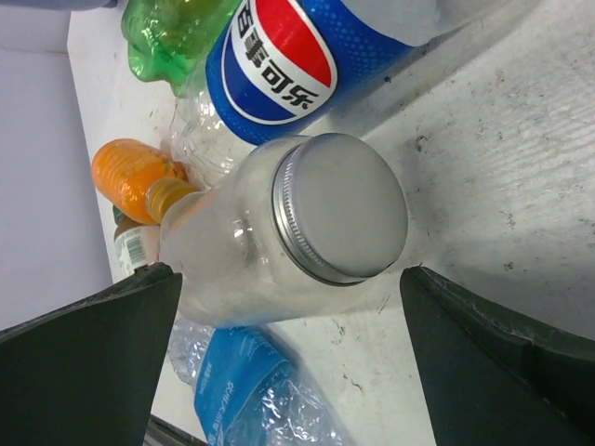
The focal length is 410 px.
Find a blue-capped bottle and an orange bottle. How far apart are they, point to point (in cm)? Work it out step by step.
Blue-capped bottle: at (301, 50), depth ≈ 12.6 cm
Orange bottle: at (131, 164), depth ≈ 34.2 cm
Difference across the image ≈ 14.2 cm
Depth difference = 34.2 - 12.6 = 21.6 cm
Total distance = √(difference across the image² + depth difference²) = √(14.2² + 21.6²) = 25.8 cm
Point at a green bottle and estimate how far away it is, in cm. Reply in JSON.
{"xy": [173, 28], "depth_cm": 20.4}
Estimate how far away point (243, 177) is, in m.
0.138
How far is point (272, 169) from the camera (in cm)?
12.5
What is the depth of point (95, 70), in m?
0.626
